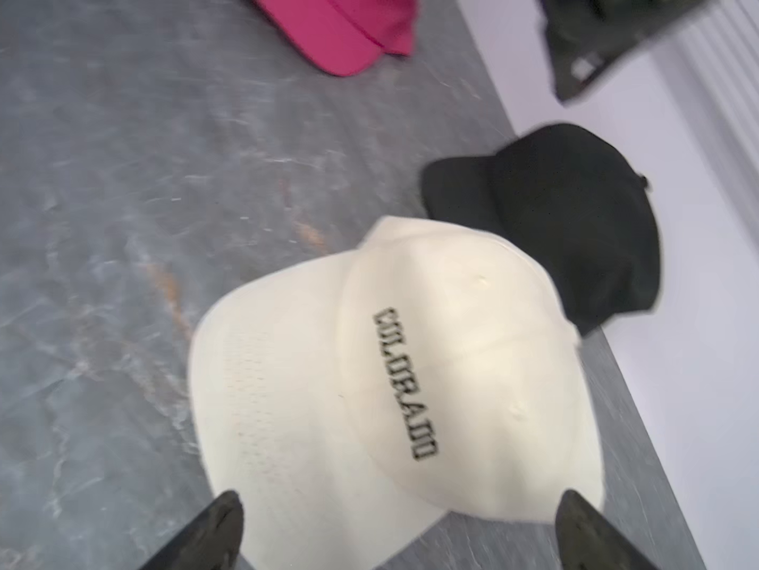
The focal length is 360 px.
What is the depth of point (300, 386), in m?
0.21
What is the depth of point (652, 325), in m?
0.43
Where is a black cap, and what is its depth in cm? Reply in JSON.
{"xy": [554, 193], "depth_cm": 32.1}
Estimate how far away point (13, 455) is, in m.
0.15
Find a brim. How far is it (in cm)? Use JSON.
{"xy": [331, 517], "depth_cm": 20.5}
